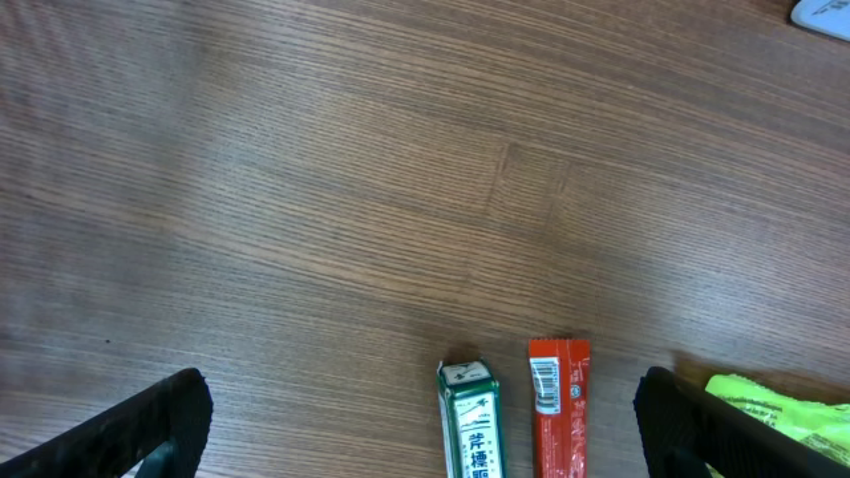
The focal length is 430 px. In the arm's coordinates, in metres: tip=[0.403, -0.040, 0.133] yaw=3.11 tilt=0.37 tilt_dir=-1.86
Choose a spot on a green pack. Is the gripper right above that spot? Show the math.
Green pack: at (468, 385)
Going straight down, the gripper lands at: (398, 275)
Gap right in the picture: about 0.036 m
Gap up in the picture: about -0.054 m
Picture right, in the arm's axes = (cos(yaw), sin(yaw)) = (cos(3.11), sin(3.11)) = (-1.000, 0.032)
Picture up, in the arm's axes = (-sin(yaw), cos(yaw)) = (-0.032, -1.000)
Move = gap right * picture right + gap up * picture up = 0.036 * (-1.000, 0.032) + (-0.054) * (-0.032, -1.000) = (-0.034, 0.055) m
Target = tip + move = (0.403, -0.040) + (-0.034, 0.055) = (0.369, 0.015) m
Length of the move = sqrt((-0.034)^2 + 0.055^2) = 0.065 m
Lined up (within 0.02 m)? 0.065 >= 0.02, so no
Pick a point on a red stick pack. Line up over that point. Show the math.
Red stick pack: at (559, 357)
Going straight down, the gripper lands at: (398, 275)
Gap right in the picture: about 0.093 m
Gap up in the picture: about -0.048 m
Picture right, in the arm's axes = (cos(yaw), sin(yaw)) = (cos(3.11), sin(3.11)) = (-1.000, 0.032)
Picture up, in the arm's axes = (-sin(yaw), cos(yaw)) = (-0.032, -1.000)
Move = gap right * picture right + gap up * picture up = 0.093 * (-1.000, 0.032) + (-0.048) * (-0.032, -1.000) = (-0.091, 0.051) m
Target = tip + move = (0.403, -0.040) + (-0.091, 0.051) = (0.312, 0.011) m
Length of the move = sqrt((-0.091)^2 + 0.051^2) = 0.104 m
Already lined up (within 0.02 m)? 0.104 >= 0.02, so no
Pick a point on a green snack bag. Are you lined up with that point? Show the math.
Green snack bag: at (813, 422)
Going straight down, the gripper lands at: (398, 275)
Gap right in the picture: about 0.254 m
Gap up in the picture: about -0.092 m
Picture right, in the arm's axes = (cos(yaw), sin(yaw)) = (cos(3.11), sin(3.11)) = (-1.000, 0.032)
Picture up, in the arm's axes = (-sin(yaw), cos(yaw)) = (-0.032, -1.000)
Move = gap right * picture right + gap up * picture up = 0.254 * (-1.000, 0.032) + (-0.092) * (-0.032, -1.000) = (-0.251, 0.100) m
Target = tip + move = (0.403, -0.040) + (-0.251, 0.100) = (0.152, 0.060) m
Length of the move = sqrt((-0.251)^2 + 0.100^2) = 0.270 m
Lined up (within 0.02 m)? 0.270 >= 0.02, so no
